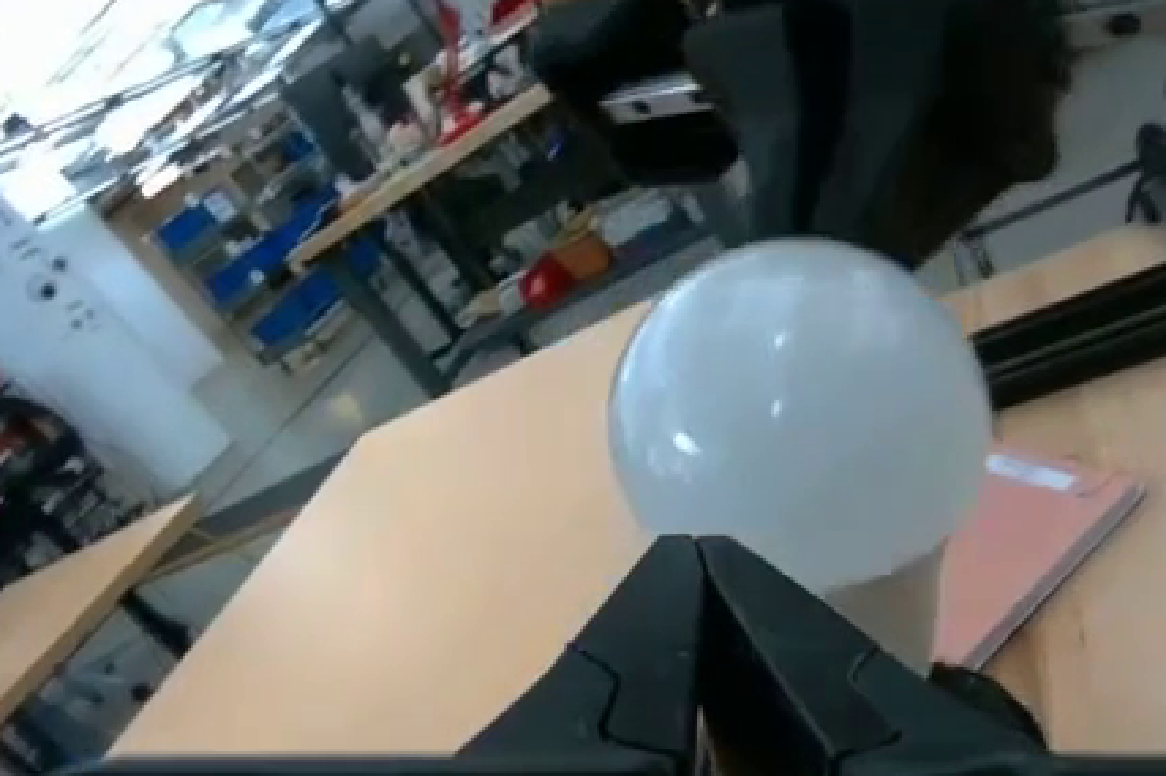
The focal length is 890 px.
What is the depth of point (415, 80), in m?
2.594
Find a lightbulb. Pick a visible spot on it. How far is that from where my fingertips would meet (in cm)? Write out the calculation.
Where the fingertips would meet: pixel (697, 573), depth ≈ 11.0 cm
Lightbulb: pixel (799, 407), depth ≈ 12.1 cm
Forward = object depth - fingertip depth = 12.1 - 11.0 = 1.1 cm
Right of the fingertips ≈ 1.5 cm
Down from the fingertips ≈ -2.1 cm
Distance = √(forward² + right² + down²) = √(1.1² + 1.5² + (-2.1)²) = 2.8 cm
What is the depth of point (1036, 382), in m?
0.543
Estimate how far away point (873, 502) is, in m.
0.119
